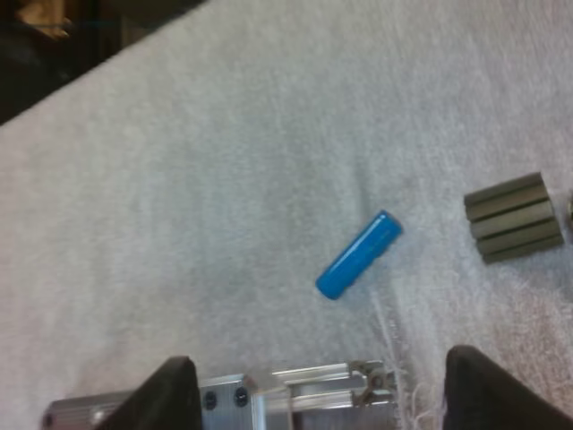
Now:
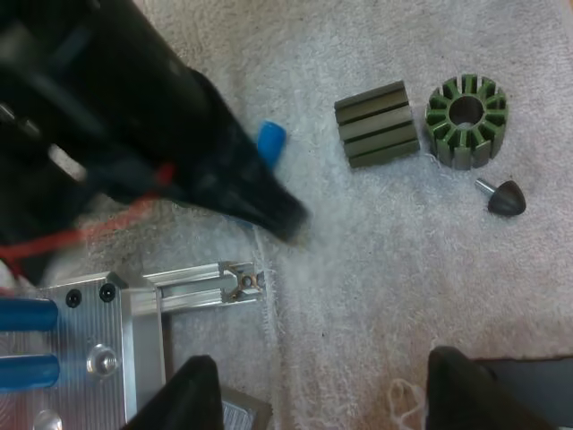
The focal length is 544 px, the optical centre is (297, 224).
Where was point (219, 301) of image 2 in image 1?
[350, 404]
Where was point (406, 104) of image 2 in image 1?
[545, 199]
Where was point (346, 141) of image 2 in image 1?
[479, 238]
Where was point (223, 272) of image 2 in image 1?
[352, 373]
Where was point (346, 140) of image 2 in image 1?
[479, 237]
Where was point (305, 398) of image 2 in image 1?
out of view
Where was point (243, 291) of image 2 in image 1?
[374, 392]
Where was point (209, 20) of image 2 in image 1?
[330, 114]
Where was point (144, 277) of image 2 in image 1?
[274, 374]
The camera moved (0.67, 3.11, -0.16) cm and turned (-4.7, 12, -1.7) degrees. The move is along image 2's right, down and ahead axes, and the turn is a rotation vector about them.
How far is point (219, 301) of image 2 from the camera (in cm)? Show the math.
Same point in image 1: (350, 404)
Lens distortion: small
Without the rotation = (350, 404) rotated by (4.7, -12, 1.7) degrees = (231, 356)
Disparity in y = 356 - 301 = 55 px
Pixels from centre = 356 - 224 = 132 px
Depth = (focal length · move down - pixels from centre · move ahead) / disparity = (544 · 3.11 - 132 · (-0.16)) / 55 = (1691.84 - (-21.12)) / 55 = 1712.96 / 55 = 31.1 cm
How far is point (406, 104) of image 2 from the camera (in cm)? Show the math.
Same point in image 1: (545, 199)
Lens distortion: small
Without the rotation = (545, 199) rotated by (4.7, -12, 1.7) degrees = (420, 162)
Disparity in y = 162 - 104 = 58 px
Pixels from centre = 162 - 224 = -62 px
Depth = (focal length · move down - pixels from centre · move ahead) / disparity = (544 · 3.11 - (-62) · (-0.16)) / 58 = (1691.84 - 9.92) / 58 = 1681.92 / 58 = 29.0 cm
